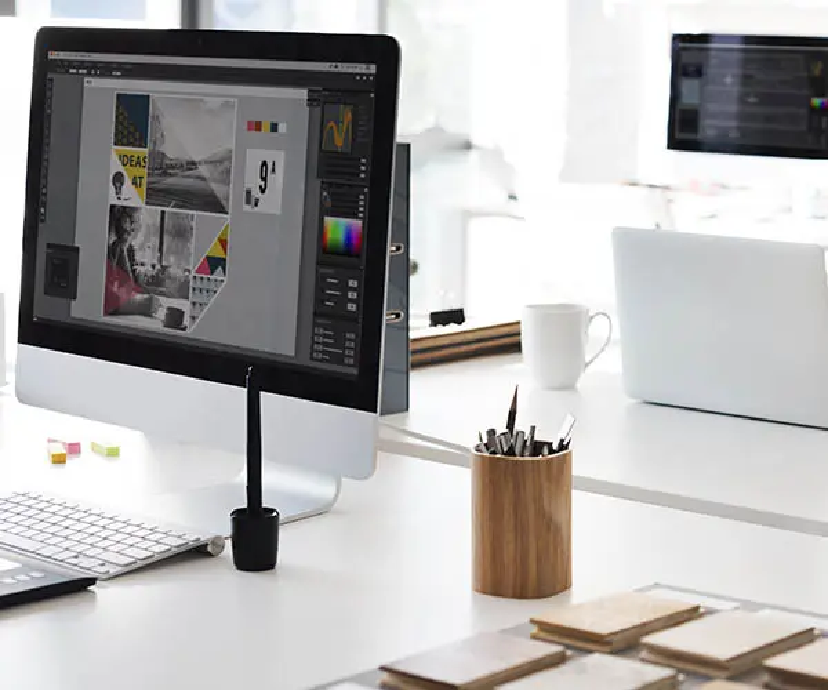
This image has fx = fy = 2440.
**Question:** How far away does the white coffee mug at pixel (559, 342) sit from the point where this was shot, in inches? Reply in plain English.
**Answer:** In camera coordinates, the white coffee mug at pixel (559, 342) has a depth of 117.1 inches.

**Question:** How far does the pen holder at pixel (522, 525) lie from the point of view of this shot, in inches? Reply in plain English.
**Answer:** The distance from the camera to the pen holder at pixel (522, 525) is 76.9 inches.

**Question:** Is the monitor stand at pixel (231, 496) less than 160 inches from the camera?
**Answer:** Yes.

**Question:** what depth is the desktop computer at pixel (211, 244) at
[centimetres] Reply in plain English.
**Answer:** In this image, the depth of the desktop computer at pixel (211, 244) is roughly 218.0 centimetres.

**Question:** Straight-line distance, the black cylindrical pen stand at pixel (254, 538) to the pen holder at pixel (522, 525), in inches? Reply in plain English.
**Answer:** Straight-line distance, the black cylindrical pen stand at pixel (254, 538) to the pen holder at pixel (522, 525): 9.1 inches.

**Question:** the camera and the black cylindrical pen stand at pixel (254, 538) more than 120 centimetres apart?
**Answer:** Yes.

